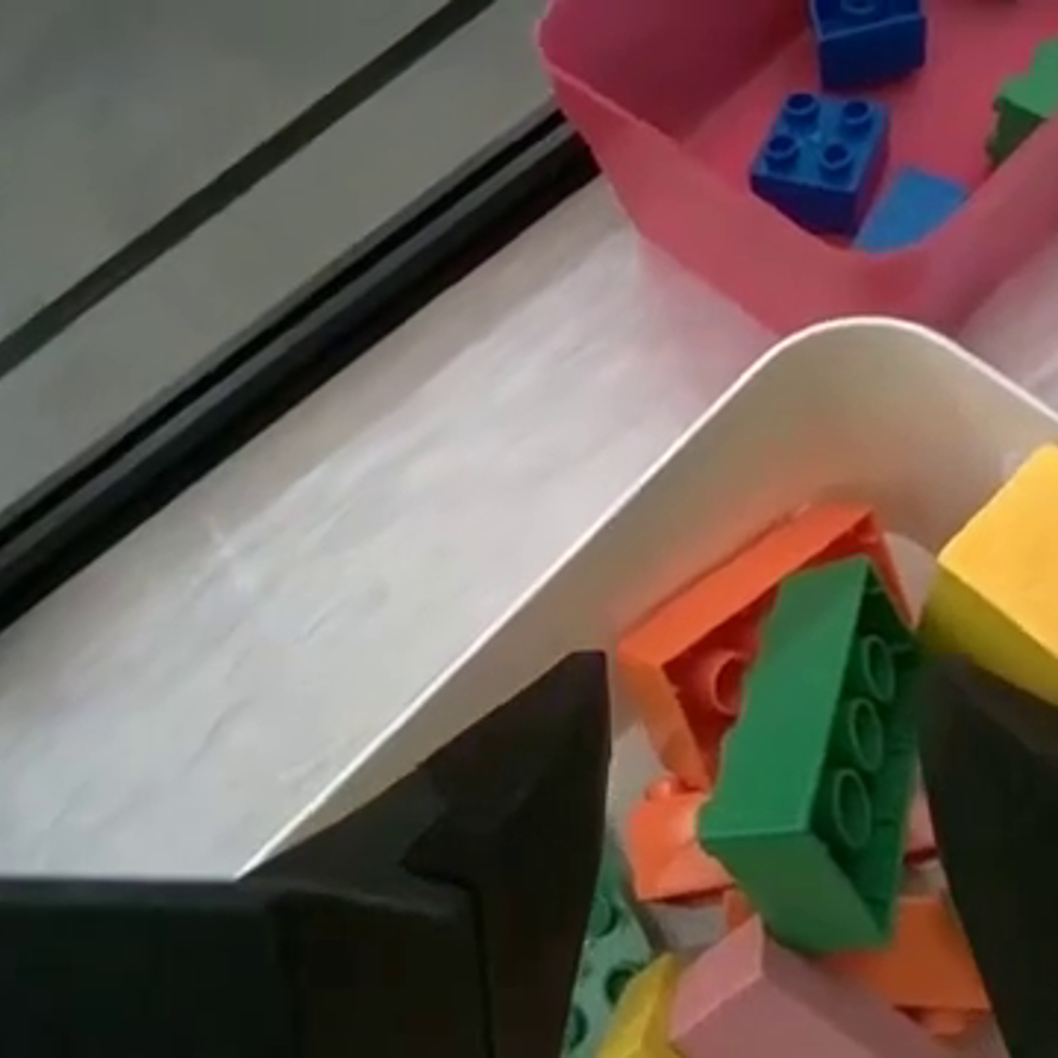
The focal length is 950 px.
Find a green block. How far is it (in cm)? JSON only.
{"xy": [806, 809], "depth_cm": 14.3}
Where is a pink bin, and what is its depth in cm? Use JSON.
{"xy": [677, 72], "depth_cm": 28.2}
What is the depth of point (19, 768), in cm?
27.3
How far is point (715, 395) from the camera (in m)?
0.272
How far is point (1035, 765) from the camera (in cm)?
7.5
